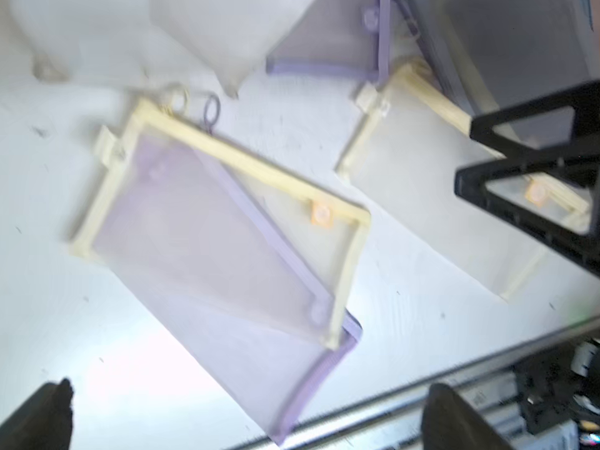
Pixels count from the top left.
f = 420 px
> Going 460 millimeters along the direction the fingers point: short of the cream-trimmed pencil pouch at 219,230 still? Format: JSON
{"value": false}
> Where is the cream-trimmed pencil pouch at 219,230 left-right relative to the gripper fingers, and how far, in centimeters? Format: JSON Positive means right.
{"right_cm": -2.2}
